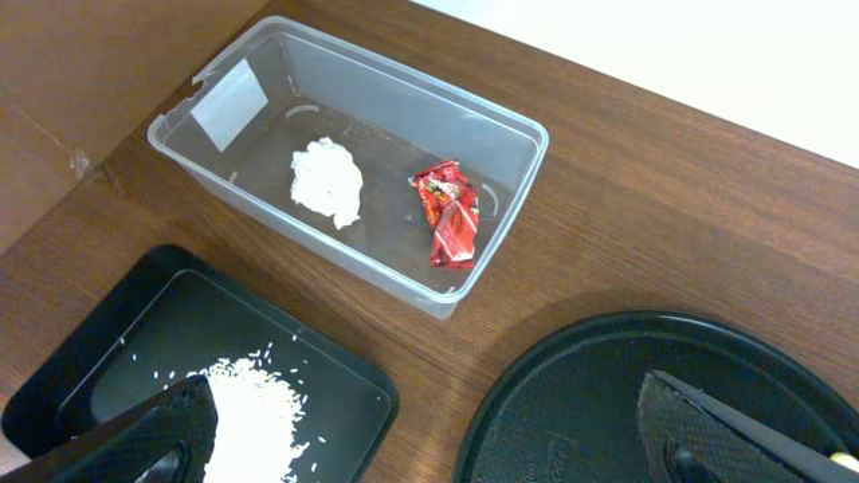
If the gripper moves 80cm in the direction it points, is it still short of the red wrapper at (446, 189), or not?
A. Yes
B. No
B.
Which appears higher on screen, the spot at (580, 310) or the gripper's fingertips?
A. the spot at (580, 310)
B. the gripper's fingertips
A.
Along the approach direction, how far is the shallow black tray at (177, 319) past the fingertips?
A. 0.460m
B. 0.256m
B.
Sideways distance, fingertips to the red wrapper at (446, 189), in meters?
0.014m to the right
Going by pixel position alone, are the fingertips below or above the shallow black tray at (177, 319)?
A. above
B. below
B.
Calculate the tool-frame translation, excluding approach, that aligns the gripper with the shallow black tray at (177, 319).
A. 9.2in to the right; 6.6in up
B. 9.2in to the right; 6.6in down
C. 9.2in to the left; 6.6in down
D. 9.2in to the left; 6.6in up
C.
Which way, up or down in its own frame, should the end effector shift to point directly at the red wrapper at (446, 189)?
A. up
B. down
B.
